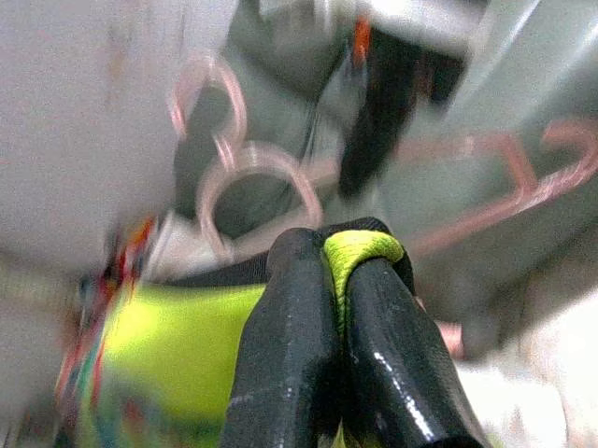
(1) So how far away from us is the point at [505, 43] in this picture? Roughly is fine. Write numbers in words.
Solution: Seven hundred sixty-three millimetres.
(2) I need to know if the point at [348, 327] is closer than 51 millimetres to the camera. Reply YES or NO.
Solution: NO.
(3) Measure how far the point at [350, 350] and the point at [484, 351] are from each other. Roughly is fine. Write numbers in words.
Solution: One thousand sixty-three millimetres.
